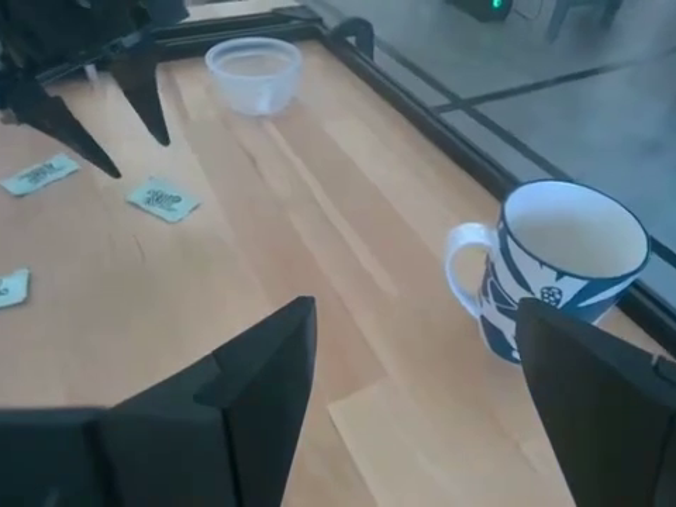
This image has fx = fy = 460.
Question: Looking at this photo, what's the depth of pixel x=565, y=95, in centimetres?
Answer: 270.0 cm

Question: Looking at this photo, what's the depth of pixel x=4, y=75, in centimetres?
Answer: 29.9 cm

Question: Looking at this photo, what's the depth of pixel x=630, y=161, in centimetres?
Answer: 218.8 cm

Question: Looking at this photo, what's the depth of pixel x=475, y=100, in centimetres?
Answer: 263.3 cm

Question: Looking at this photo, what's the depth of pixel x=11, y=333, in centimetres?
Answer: 32.7 cm

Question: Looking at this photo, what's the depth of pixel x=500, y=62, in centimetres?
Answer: 299.7 cm

